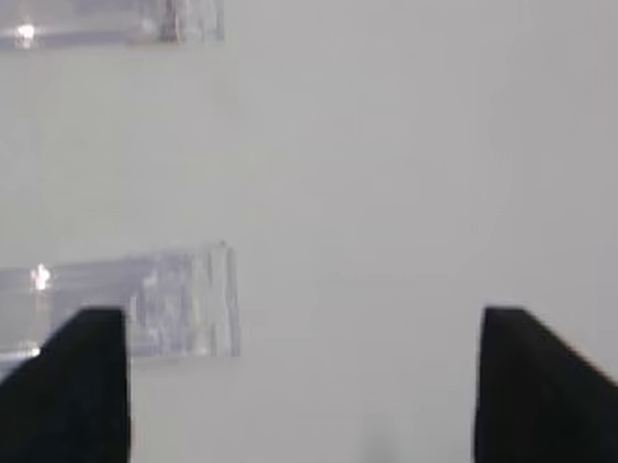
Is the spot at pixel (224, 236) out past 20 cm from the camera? Yep
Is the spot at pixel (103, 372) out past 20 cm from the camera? Nope
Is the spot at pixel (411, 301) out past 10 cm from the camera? Yep
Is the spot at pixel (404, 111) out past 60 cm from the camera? Nope
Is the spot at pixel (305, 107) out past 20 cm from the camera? Yep
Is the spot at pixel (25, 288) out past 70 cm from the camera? Nope
